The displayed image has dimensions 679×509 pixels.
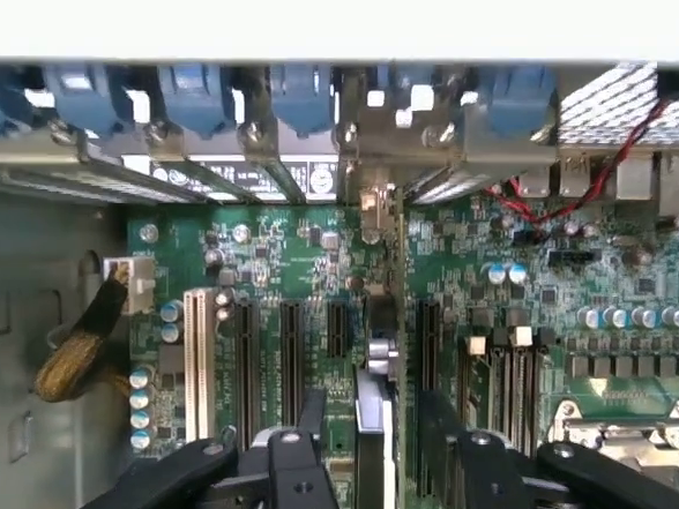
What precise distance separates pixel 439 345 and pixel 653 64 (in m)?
0.160

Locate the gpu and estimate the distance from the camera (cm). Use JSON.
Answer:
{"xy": [375, 442], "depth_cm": 14.1}

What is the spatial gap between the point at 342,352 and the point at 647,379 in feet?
0.471

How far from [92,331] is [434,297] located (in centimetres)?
13.6

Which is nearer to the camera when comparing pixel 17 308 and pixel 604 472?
pixel 604 472

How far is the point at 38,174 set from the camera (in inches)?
4.50

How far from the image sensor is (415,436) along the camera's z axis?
0.207 metres

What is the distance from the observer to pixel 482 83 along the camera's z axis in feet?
0.285

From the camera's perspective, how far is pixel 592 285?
0.679 feet

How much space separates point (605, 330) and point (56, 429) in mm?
233

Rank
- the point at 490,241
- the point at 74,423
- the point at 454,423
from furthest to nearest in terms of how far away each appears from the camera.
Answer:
the point at 490,241 > the point at 74,423 > the point at 454,423

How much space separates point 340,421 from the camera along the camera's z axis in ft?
0.679

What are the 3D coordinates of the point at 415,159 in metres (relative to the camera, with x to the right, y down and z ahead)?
(0.017, -0.021, 0.100)

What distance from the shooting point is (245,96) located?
0.290 feet

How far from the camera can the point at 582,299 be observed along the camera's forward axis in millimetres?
207

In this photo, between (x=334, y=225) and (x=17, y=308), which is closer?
(x=17, y=308)

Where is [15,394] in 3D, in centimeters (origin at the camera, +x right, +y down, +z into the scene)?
(-10.5, 4.5, 14.6)

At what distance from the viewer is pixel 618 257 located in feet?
0.679
